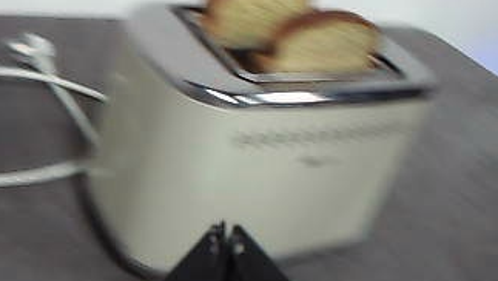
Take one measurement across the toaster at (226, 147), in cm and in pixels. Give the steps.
Actual span ≈ 24.9 cm
Endpoints: (100, 129), (396, 173)
Span in the image = sqrt((396 - 100)^2 + (173 - 129)^2) = 299 px
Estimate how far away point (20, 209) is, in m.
0.578
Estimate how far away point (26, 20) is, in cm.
88.0
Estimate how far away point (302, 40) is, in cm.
48.9
